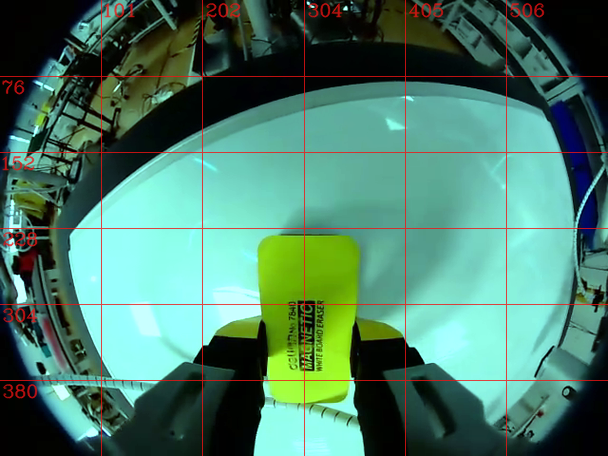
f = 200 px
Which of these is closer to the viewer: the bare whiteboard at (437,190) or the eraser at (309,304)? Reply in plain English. The eraser sits closer.
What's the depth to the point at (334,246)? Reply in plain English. About 8.8 centimetres.
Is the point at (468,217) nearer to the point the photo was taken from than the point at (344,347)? Nope.
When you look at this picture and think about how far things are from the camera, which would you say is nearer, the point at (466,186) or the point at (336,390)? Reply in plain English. The point at (336,390) is the nearer one.
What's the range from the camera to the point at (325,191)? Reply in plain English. Roughly 12.2 centimetres.
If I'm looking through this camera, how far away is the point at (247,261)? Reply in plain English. It's 12.4 centimetres away.
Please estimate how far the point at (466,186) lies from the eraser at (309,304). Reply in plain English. About 14.2 centimetres, straight-line.
